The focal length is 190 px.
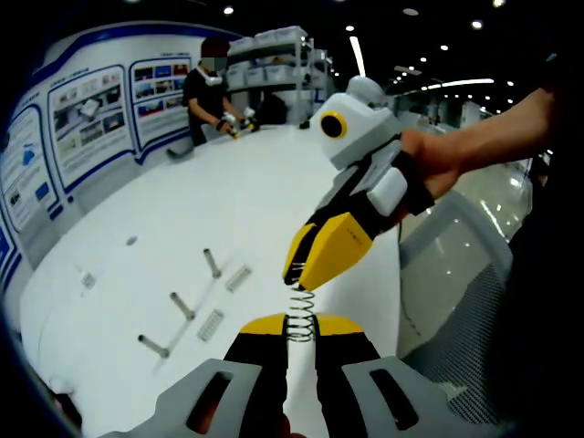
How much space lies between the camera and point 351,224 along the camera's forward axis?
107 millimetres

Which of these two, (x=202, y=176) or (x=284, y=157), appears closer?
(x=202, y=176)

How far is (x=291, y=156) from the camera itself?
0.799 metres

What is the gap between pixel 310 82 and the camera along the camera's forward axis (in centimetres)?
248.1

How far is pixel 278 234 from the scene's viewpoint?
15.21 inches

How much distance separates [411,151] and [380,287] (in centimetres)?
21.5

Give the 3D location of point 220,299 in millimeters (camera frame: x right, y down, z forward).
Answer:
(-114, 116, 264)

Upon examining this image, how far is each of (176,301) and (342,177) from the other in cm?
24.8

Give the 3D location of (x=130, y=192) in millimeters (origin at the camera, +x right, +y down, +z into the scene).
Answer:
(-731, -135, 618)

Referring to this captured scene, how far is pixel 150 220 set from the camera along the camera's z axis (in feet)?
1.436

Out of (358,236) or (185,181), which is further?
(185,181)

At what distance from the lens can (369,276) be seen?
11.55 inches

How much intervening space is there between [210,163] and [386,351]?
2.930 feet

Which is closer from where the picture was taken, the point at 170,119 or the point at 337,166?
the point at 337,166

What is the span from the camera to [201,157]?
2.948 feet

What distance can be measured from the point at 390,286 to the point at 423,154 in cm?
21.2

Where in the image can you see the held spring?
(299, 314)

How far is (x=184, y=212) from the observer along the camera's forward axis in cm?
46.4
